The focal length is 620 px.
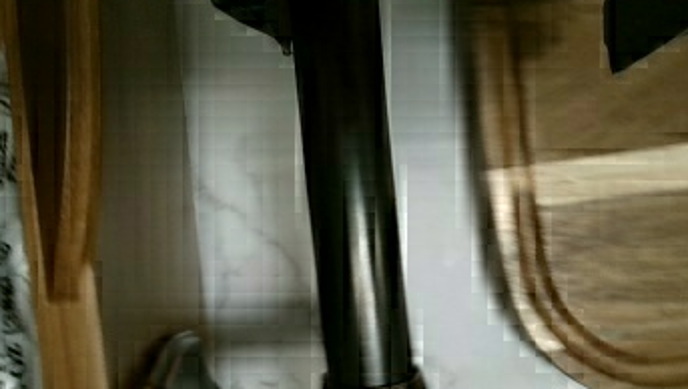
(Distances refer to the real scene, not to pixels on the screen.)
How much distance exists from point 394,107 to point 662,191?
0.096m

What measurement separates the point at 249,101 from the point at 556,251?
12.1 cm

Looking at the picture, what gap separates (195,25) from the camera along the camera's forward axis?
224 mm

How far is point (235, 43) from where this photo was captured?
225mm

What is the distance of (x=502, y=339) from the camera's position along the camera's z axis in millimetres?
230

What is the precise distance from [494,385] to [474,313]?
0.090ft

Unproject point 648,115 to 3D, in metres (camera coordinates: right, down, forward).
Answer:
(0.104, -0.027, 0.214)

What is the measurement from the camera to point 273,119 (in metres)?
0.226

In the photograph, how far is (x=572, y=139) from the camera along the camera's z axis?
21.4 cm

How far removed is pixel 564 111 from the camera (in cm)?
21.3

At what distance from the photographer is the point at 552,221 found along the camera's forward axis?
0.704ft

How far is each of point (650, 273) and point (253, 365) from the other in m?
0.143

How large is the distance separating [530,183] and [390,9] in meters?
0.080

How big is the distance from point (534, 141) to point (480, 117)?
20mm

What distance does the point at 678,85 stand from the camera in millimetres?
213

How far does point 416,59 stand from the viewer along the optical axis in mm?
226

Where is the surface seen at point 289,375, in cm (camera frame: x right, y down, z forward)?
(-2.0, 6.7, 23.0)

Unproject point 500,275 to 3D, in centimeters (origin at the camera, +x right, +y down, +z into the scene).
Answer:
(5.6, 2.9, 22.3)
